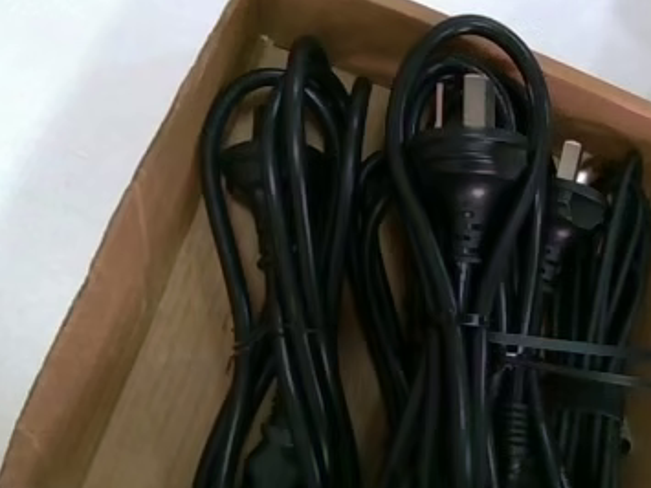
What's the depth of point [17, 65] in this frame?
A: 28.0 centimetres
B: 47.8 centimetres
A
How far is point [189, 283] away from point [68, 136]?
A: 7.0 centimetres
B: 10.8 centimetres
C: 16.7 centimetres
A
camera to point [180, 448] distance pls
A: 81.5 centimetres
B: 55.4 centimetres
C: 25.6 centimetres
D: 37.6 centimetres
C
How far off is point [68, 136] from whoever took this picture?
A: 13.0 centimetres
B: 58.5 centimetres
C: 123.9 centimetres
D: 27.6 centimetres
D
Which is closer: point [505, 199], point [628, 224]?
A: point [628, 224]
B: point [505, 199]
B
